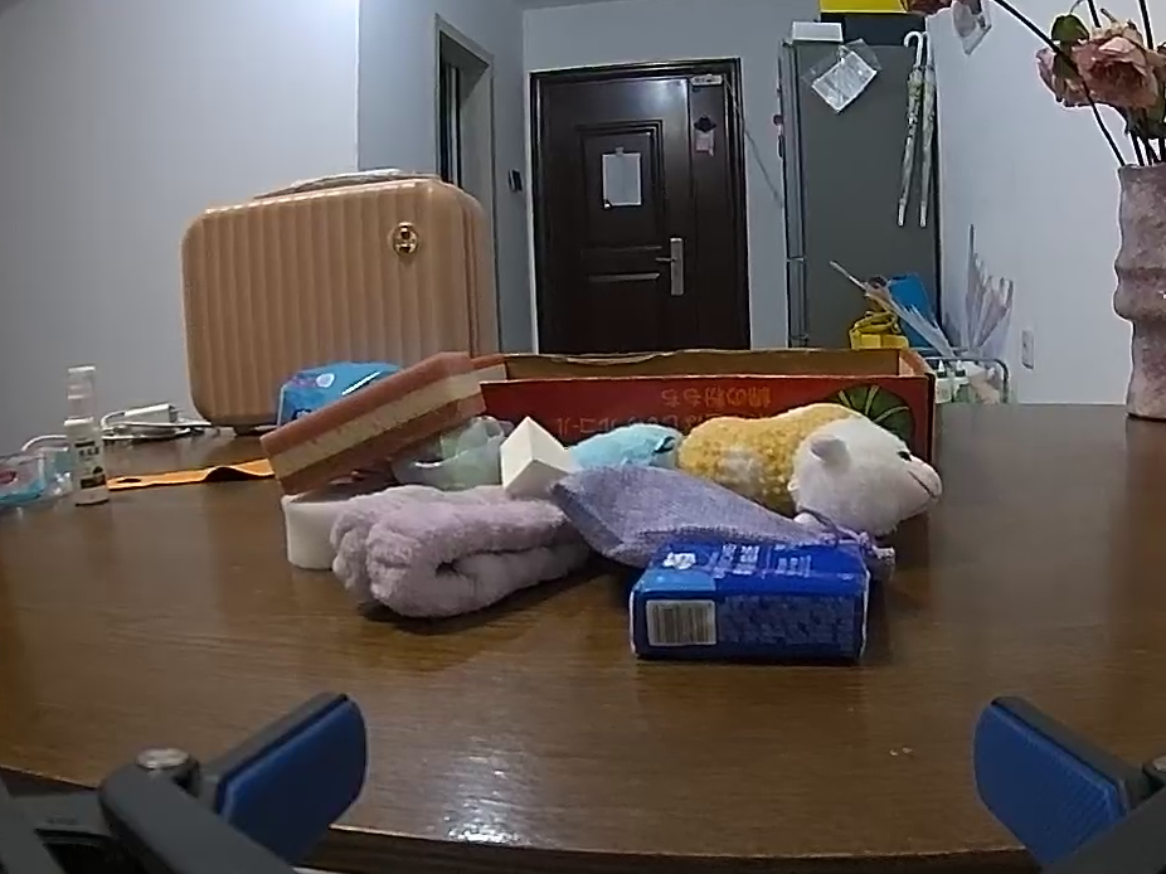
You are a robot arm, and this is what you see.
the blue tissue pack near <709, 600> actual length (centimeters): 8
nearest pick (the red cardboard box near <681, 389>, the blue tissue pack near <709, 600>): blue tissue pack
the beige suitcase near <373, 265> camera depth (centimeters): 83
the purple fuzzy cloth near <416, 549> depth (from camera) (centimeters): 33
